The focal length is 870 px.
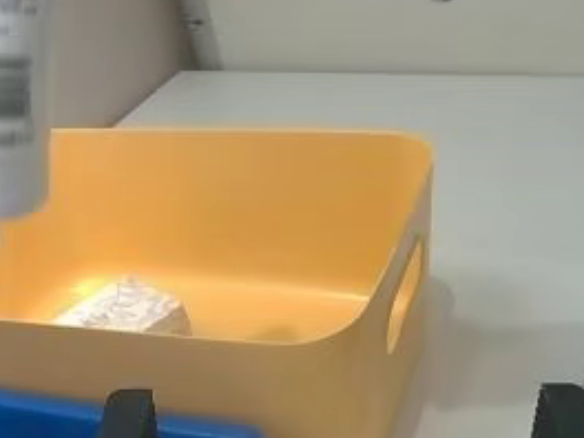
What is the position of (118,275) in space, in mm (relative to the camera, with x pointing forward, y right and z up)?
(611, -121, -40)

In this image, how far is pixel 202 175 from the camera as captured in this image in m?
0.542

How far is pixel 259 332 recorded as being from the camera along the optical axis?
55.8 cm

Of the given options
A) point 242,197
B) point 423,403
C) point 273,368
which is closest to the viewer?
point 273,368

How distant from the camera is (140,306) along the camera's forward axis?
51.5cm

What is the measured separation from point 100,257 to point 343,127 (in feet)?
1.051

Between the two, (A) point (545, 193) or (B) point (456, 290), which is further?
(A) point (545, 193)

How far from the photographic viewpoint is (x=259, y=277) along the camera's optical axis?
0.586 meters

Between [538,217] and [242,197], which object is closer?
[242,197]

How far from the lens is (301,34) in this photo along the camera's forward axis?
37.86 inches

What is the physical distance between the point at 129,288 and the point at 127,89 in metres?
0.429

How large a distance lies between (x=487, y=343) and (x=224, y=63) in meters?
0.581

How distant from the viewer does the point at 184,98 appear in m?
0.953

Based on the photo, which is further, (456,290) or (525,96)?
(525,96)

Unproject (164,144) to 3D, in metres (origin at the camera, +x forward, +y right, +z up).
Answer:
(0.533, -0.076, 0.043)

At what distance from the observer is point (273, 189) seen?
537 millimetres

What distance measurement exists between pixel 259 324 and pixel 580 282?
0.214 meters

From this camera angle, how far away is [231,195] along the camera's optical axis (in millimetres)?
547

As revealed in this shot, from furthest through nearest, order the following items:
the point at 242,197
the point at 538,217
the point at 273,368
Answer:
the point at 538,217 > the point at 242,197 > the point at 273,368

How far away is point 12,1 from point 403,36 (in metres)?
0.631

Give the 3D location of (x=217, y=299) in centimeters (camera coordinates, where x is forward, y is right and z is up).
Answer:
(58.7, -5.0, -5.5)

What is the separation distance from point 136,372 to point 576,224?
1.213 feet

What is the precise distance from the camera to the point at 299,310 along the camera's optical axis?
1.867 ft
